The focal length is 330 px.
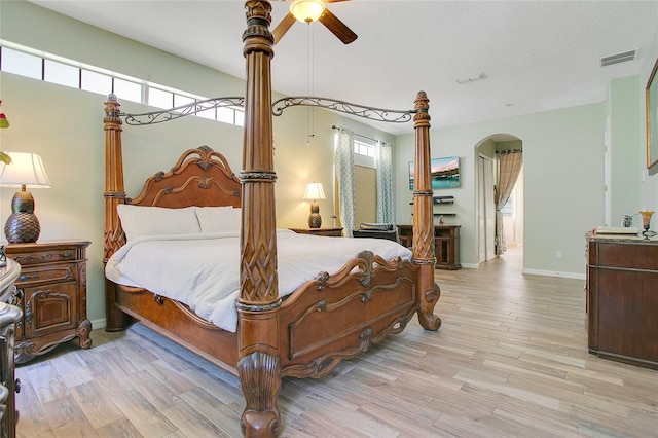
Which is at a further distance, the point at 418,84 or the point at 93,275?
the point at 418,84

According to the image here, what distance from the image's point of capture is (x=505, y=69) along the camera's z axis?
4.00 metres

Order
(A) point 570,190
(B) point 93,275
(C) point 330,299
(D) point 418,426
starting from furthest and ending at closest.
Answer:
(A) point 570,190 > (B) point 93,275 > (C) point 330,299 > (D) point 418,426

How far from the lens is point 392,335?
113 inches

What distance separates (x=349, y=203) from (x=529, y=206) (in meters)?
3.09

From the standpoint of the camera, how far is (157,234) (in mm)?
2920

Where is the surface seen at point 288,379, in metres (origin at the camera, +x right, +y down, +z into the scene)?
(-0.26, 1.03, 2.12)

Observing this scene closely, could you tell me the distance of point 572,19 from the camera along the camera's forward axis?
2.96 metres

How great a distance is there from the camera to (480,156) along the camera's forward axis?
690 centimetres

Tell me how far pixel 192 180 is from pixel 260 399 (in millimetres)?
2744

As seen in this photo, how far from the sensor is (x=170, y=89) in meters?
3.69

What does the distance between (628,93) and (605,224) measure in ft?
5.94

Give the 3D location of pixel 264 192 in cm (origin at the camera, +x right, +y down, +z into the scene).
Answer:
(-30, -12, 154)

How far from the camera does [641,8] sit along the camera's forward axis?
2805 millimetres

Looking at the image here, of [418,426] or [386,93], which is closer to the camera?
[418,426]

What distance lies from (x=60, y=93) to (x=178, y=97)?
1.15 metres

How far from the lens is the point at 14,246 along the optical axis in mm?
2248

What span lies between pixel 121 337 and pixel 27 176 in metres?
1.45

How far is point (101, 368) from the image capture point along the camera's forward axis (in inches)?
88.3

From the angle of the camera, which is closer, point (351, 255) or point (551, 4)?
point (351, 255)

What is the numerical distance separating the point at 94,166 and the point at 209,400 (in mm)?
2455

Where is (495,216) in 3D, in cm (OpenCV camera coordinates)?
(394, -6, 780)

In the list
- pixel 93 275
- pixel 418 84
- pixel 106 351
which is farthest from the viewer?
pixel 418 84
